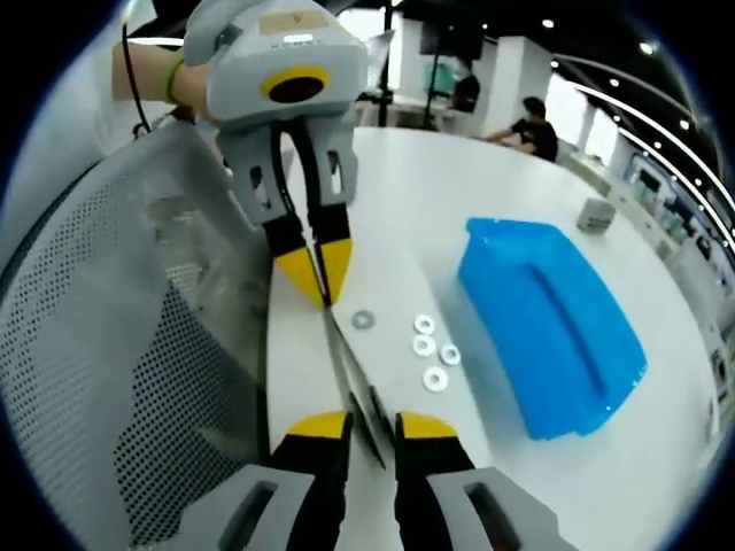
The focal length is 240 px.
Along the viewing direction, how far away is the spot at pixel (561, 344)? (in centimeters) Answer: ~15.8 centimeters.
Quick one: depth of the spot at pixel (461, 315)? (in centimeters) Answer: ~17.7 centimeters.
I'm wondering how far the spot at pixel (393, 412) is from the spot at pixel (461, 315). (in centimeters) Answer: ~9.1 centimeters.
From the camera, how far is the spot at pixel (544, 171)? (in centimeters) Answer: ~55.5 centimeters.
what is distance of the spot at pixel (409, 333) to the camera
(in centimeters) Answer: ~16.4 centimeters.
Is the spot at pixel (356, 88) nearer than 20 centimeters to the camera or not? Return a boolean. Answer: True
